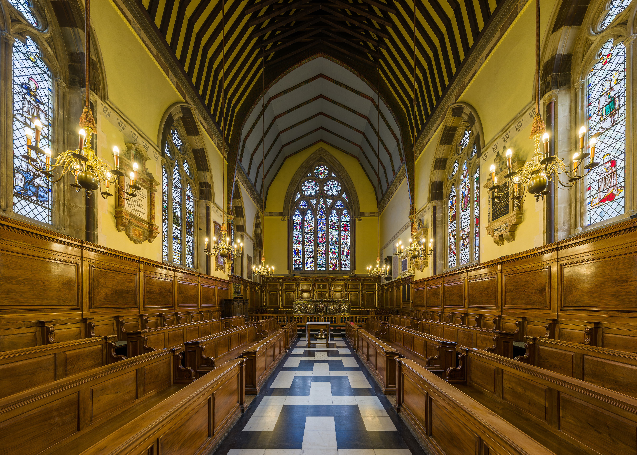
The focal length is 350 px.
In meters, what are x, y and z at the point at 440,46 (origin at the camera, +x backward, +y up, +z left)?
(-9.73, 5.03, -3.41)

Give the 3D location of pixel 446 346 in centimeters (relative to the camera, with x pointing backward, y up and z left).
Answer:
(-522, -177, -192)

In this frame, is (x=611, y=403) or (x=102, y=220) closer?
(x=611, y=403)

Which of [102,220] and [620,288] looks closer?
[620,288]

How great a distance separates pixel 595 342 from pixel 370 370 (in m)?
3.92

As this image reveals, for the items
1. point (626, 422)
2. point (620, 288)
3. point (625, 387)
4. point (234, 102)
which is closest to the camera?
point (626, 422)

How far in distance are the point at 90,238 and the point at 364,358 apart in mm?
6181

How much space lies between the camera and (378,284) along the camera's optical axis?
1977 cm

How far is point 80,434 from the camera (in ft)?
10.0

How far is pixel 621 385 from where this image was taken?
3.22 m

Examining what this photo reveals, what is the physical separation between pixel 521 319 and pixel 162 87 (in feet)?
30.6

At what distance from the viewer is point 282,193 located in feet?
70.1

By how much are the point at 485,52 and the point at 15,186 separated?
365 inches

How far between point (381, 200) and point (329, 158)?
426 centimetres

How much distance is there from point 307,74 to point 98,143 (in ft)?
36.0

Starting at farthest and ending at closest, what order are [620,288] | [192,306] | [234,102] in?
1. [234,102]
2. [192,306]
3. [620,288]

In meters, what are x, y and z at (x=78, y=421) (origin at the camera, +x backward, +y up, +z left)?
(-3.05, -1.69, 2.09)

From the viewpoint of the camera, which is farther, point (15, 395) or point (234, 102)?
point (234, 102)

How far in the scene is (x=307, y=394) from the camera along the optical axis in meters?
5.63

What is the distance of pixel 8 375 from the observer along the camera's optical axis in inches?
126

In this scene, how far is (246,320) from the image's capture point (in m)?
13.9

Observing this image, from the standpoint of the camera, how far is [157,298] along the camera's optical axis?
8.09 m

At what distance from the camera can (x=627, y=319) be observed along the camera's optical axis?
4.20m
